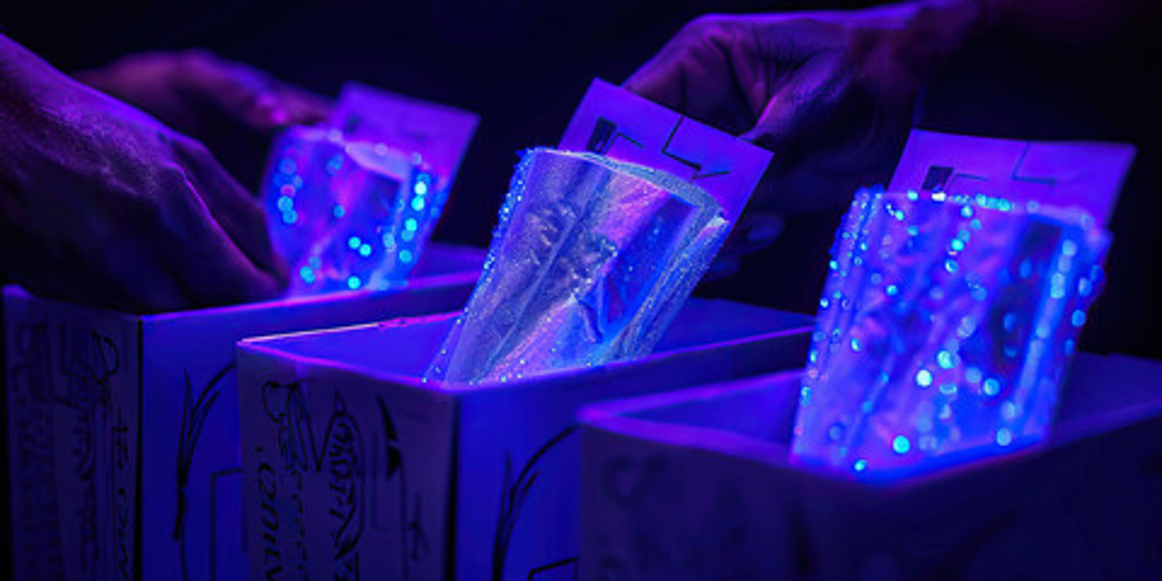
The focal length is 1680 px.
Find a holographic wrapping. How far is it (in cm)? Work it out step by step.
Position in the image: (942, 330)
Opposite edges: (797, 461), (1078, 214)
Size in the image = sqrt((1078 - 797)^2 + (461 - 214)^2) = 374 px
Real size: about 15.0 cm
Depth = focal length * real size / size in the image = 1680 * 15.0 / 374 = 67.4 cm
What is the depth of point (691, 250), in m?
0.79
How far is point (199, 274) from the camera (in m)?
0.86
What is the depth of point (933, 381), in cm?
66.7
